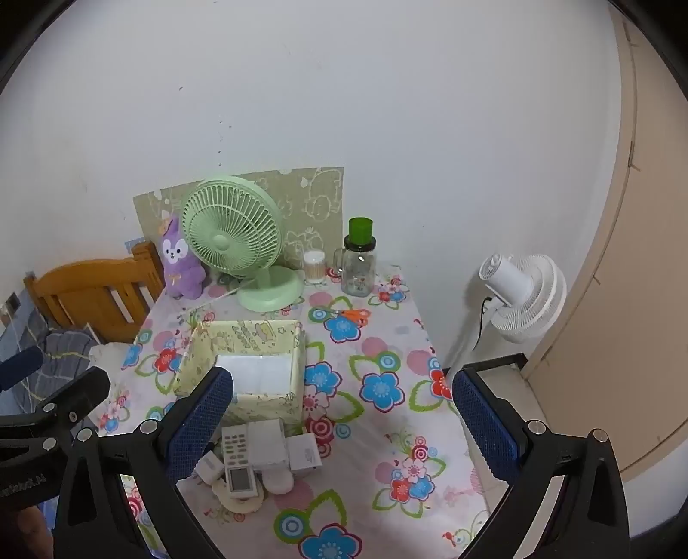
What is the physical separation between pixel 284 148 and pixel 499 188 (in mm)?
611

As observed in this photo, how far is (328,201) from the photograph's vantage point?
64.0 centimetres

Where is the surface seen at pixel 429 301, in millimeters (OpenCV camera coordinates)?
(303, 25, 888)

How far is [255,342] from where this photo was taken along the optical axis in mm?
468

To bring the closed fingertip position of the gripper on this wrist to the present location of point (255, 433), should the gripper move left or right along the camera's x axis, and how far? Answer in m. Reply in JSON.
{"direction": "left", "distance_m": 0.130}

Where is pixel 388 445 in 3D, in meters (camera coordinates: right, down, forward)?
(0.074, 0.238, 0.365)

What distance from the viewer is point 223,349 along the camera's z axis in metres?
0.48

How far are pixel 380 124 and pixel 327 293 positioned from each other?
1.435ft

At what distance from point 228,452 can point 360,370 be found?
28.0 cm

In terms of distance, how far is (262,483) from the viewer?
11.84 inches

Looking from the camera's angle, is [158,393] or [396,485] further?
[158,393]

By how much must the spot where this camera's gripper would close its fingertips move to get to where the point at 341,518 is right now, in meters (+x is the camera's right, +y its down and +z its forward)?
(-0.003, 0.277, 0.144)

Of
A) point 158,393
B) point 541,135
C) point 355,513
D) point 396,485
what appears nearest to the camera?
point 355,513

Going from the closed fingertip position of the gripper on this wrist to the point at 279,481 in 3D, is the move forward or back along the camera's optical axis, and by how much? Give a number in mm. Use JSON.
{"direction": "forward", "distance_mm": 173}

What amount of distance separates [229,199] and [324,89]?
0.34 meters

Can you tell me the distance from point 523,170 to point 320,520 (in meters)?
0.96

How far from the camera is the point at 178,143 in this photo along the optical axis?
0.48 m

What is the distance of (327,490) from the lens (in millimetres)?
308

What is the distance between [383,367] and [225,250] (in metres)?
0.37

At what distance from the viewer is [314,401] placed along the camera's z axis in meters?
0.43

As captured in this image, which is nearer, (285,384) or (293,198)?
(285,384)

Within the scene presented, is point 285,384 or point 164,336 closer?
point 285,384

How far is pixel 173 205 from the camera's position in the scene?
0.58 meters

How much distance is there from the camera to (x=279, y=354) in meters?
0.48

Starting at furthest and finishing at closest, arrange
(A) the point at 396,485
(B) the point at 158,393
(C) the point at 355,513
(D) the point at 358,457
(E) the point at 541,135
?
(E) the point at 541,135, (B) the point at 158,393, (D) the point at 358,457, (A) the point at 396,485, (C) the point at 355,513

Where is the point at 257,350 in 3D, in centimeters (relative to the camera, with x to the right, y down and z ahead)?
(-16.1, 10.6, 47.8)

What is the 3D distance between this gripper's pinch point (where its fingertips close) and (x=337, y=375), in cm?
36.4
